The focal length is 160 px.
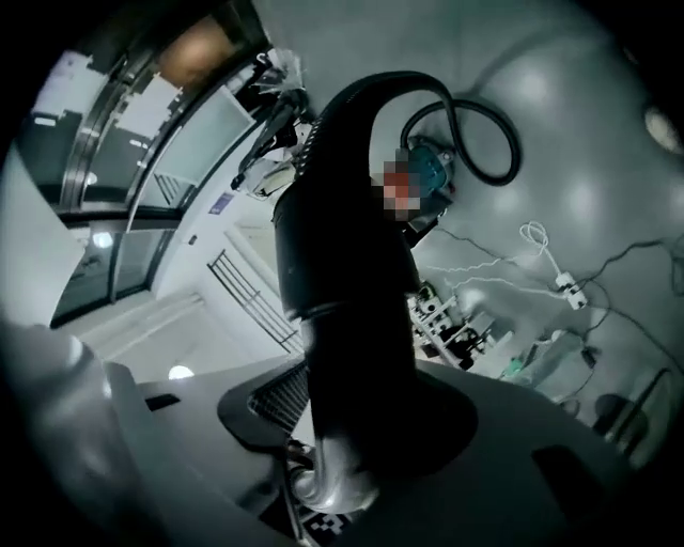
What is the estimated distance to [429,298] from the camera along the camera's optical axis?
329.6 centimetres

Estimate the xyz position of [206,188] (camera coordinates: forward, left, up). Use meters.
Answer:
(1.846, 2.141, 1.347)

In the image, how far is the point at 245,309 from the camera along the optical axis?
3.587 m

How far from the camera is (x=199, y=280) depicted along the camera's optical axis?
11.272 feet

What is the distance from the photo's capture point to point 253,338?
3.793 meters

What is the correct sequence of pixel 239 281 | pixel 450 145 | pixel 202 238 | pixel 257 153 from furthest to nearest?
pixel 239 281 > pixel 202 238 > pixel 257 153 > pixel 450 145

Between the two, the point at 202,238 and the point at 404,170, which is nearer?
the point at 404,170

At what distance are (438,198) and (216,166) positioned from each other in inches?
115.95

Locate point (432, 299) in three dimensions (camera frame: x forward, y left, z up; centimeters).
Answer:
(328.0, -189.5, -52.2)

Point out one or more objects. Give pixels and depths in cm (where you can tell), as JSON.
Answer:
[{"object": "white cable", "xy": [552, 255]}, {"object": "vacuum", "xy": [433, 171], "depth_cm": 80.3}]

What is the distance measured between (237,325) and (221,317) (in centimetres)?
54.2

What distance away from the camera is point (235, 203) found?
2.496 m

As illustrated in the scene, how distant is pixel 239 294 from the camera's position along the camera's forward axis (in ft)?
11.520

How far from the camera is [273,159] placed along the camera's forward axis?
6.109 ft

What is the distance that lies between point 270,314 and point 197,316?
2275mm

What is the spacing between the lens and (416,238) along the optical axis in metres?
1.425

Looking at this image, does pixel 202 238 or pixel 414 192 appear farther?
pixel 202 238

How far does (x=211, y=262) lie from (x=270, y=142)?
3.228 metres
